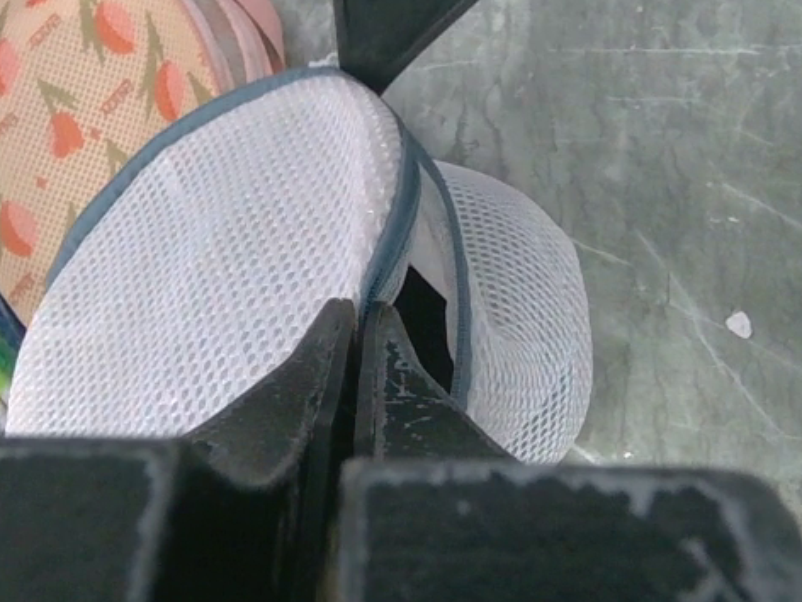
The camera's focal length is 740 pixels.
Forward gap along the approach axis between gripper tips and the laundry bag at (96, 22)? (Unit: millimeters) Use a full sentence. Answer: In the pointing direction, the distance still to close between the jaws and the laundry bag at (96, 22) is 229 millimeters.
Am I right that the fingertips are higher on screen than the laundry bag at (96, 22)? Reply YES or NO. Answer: NO.
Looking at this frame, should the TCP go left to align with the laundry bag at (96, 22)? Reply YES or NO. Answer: YES.
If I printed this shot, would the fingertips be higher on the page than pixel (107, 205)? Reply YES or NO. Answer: NO.
